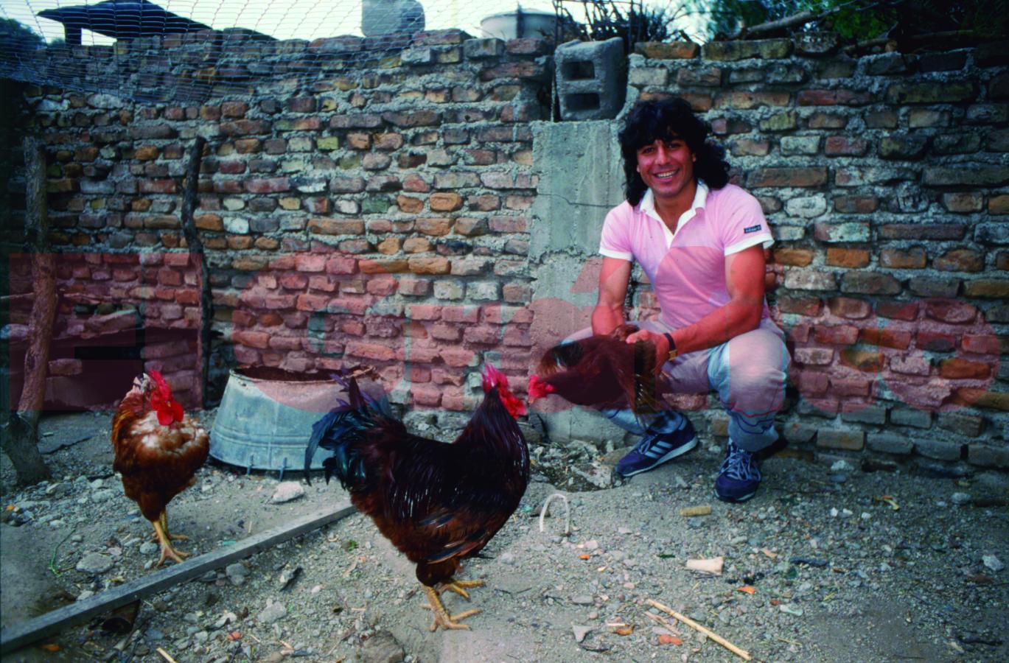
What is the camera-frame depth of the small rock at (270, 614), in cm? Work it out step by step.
Edges: (258, 620), (284, 606)
True span across the view ≈ 10.8 cm
Apparent span = sqrt((284 - 258)^2 + (620 - 606)^2) = 30 px
Focal length ≈ 670 px
Depth = focal length * true span / apparent span = 670 * 10.8 / 30 = 241.2 cm
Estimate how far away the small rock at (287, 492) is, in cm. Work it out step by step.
Edges: (270, 500), (305, 492)
True span across the view ≈ 17.4 cm
Apparent span = sqrt((305 - 270)^2 + (500 - 492)^2) = 36 px
Depth = focal length * true span / apparent span = 670 * 17.4 / 36 = 323.8 cm
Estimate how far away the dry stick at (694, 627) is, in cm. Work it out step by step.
Edges: (649, 599), (751, 658)
True span across the view ≈ 39.0 cm
Apparent span = sqrt((751 - 649)^2 + (658 - 599)^2) = 118 px
Depth = focal length * true span / apparent span = 670 * 39.0 / 118 = 221.4 cm
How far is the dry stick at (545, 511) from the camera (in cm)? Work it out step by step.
Edges: (564, 493), (565, 535)
True span across the view ≈ 17.9 cm
Apparent span = sqrt((565 - 564)^2 + (535 - 493)^2) = 42 px
Depth = focal length * true span / apparent span = 670 * 17.9 / 42 = 285.5 cm
